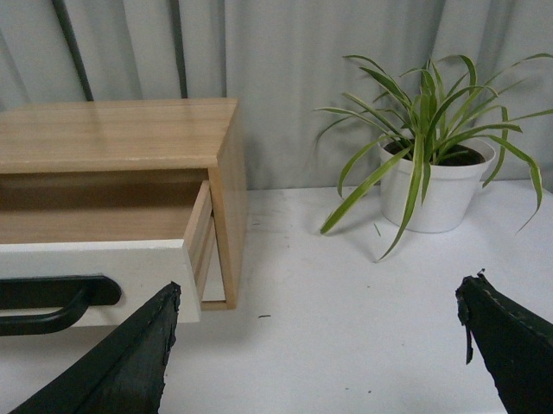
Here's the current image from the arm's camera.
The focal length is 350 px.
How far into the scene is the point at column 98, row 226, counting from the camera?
37.9 cm
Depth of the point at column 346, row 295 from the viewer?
46.1 cm
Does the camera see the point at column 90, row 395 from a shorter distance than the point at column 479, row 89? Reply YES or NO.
YES
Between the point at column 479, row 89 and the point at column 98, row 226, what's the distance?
57.0 cm
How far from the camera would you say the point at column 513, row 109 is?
60.5 cm
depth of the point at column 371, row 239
56.7 cm
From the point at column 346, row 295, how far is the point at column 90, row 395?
42.6 cm
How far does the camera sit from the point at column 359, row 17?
54.3 cm
